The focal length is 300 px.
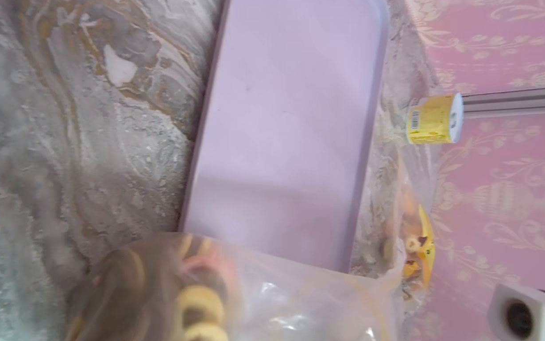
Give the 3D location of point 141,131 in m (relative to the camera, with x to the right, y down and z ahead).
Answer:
(-0.083, -0.023, 0.179)

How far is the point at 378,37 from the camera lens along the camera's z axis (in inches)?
17.57

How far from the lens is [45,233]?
0.135 m

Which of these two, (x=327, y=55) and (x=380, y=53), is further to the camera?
(x=380, y=53)

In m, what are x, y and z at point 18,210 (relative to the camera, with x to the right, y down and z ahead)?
(-0.126, 0.018, 0.126)

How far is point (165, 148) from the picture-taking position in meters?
0.193

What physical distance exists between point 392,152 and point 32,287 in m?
0.512

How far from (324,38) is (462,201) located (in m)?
0.612

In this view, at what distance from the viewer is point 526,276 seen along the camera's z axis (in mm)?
685

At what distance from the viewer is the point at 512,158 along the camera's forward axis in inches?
29.96

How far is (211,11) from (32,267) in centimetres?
19.5

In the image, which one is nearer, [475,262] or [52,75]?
[52,75]

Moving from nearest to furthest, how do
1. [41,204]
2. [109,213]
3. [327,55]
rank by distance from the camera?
[41,204]
[109,213]
[327,55]

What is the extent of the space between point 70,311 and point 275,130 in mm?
209

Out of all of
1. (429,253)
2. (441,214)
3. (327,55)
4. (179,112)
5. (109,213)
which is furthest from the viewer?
(441,214)

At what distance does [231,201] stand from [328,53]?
19.8 cm

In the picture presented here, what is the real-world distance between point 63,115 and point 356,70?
1.121 feet

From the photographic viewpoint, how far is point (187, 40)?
0.205 meters

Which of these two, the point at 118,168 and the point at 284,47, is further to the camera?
the point at 284,47

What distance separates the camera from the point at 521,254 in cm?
70.0

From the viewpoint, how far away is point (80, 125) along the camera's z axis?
14.9cm

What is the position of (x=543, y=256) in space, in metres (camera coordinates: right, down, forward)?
(0.511, 0.160, 0.683)

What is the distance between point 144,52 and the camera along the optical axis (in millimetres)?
180
